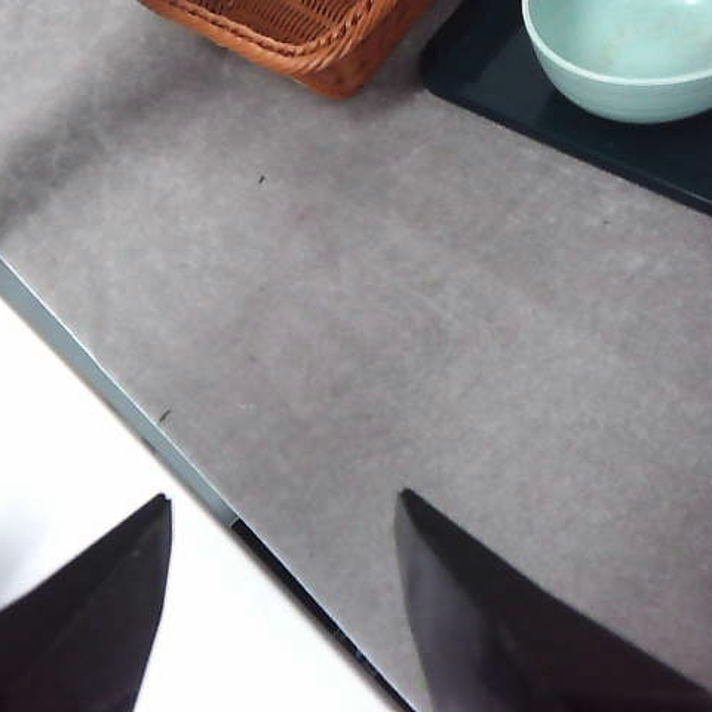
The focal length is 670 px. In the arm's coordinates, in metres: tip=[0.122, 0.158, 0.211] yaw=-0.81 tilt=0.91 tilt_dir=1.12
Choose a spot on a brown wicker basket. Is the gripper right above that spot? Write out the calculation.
Brown wicker basket: pixel (325, 43)
Spot straight below the gripper: (465, 615)
Offset right in the picture ≈ -0.028 m
Offset up in the picture ≈ 0.272 m
Picture right, in the arm's axes = (cos(yaw), sin(yaw)) = (cos(-0.81), sin(-0.81)) = (0.689, -0.724)
Picture up, in the arm's axes = (-sin(yaw), cos(yaw)) = (0.724, 0.689)
Move = offset right · picture right + offset up · picture up = -0.028 · (0.689, -0.724) + 0.272 · (0.724, 0.689) = (0.178, 0.208) m
Target = tip + move = (0.122, 0.158) + (0.178, 0.208) = (0.300, 0.366) m
Length of the move = √(0.178² + 0.208²) = 0.274 m
Lined up (within 0.02 m)? 0.274 ≥ 0.02, so no
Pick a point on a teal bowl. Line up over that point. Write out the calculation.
Teal bowl: pixel (632, 60)
Spot straight below the gripper: (465, 615)
Offset right in the picture ≈ 0.117 m
Offset up in the picture ≈ 0.265 m
Picture right, in the arm's axes = (cos(yaw), sin(yaw)) = (cos(-0.81), sin(-0.81)) = (0.689, -0.724)
Picture up, in the arm's axes = (-sin(yaw), cos(yaw)) = (0.724, 0.689)
Move = offset right · picture right + offset up · picture up = 0.117 · (0.689, -0.724) + 0.265 · (0.724, 0.689) = (0.272, 0.098) m
Target = tip + move = (0.122, 0.158) + (0.272, 0.098) = (0.394, 0.256) m
Length of the move = √(0.272² + 0.098²) = 0.289 m
Lined up to begin with (within 0.02 m)? 0.289 ≥ 0.02, so no
